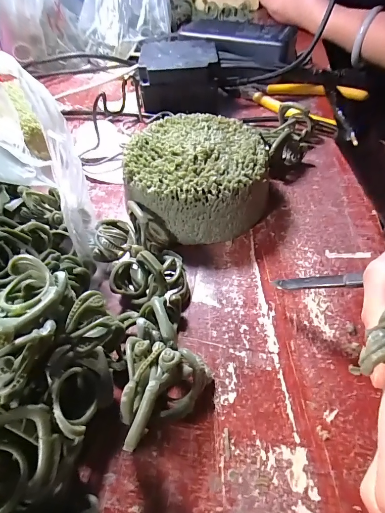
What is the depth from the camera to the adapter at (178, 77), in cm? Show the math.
Edges: (138, 74), (219, 74)
Physical size across the view: about 8.6 cm
Size in the image = 219 - 138 = 81 px
Focal length: about 310 px
Depth = focal length * physical size / size in the image = 310 * 8.6 / 81 = 32.9 cm
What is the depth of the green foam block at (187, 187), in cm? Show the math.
Edges: (122, 178), (268, 178)
Physical size across the view: about 10.9 cm
Size in the image = 268 - 122 = 146 px
Depth = focal length * physical size / size in the image = 310 * 10.9 / 146 = 23.1 cm
